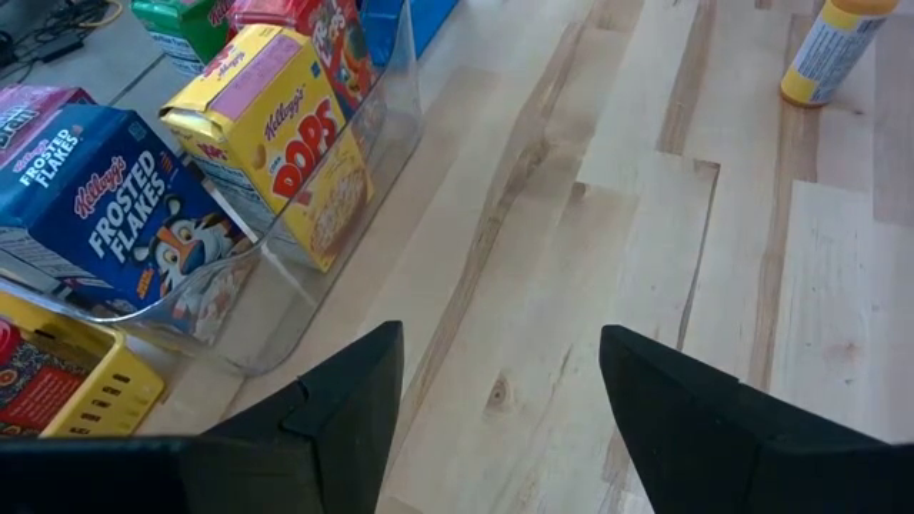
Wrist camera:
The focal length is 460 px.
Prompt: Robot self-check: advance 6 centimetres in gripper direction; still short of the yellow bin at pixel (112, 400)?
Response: Yes.

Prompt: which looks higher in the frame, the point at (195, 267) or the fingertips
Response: The point at (195, 267) is higher in the frame.

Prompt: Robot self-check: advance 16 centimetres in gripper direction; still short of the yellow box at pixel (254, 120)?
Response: No.

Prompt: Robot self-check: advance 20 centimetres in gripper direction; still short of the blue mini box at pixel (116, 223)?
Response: No.

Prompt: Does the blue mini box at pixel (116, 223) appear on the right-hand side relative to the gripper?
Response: No.

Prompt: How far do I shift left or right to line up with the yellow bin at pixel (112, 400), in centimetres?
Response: It comes to 19.3 centimetres left.

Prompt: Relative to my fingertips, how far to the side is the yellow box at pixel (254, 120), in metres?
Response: 0.105 metres left.

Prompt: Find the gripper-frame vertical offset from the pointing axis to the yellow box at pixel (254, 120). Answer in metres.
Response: Shift 0.044 metres up.

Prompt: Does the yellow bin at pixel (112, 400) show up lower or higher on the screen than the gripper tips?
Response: The yellow bin at pixel (112, 400) is lower in the image.

